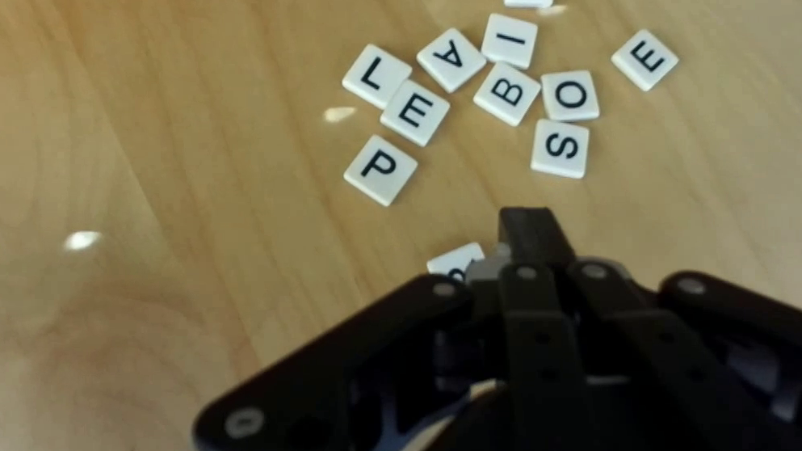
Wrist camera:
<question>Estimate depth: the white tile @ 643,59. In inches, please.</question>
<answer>8.8 in</answer>
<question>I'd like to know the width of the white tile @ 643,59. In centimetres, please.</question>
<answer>1.8 cm</answer>
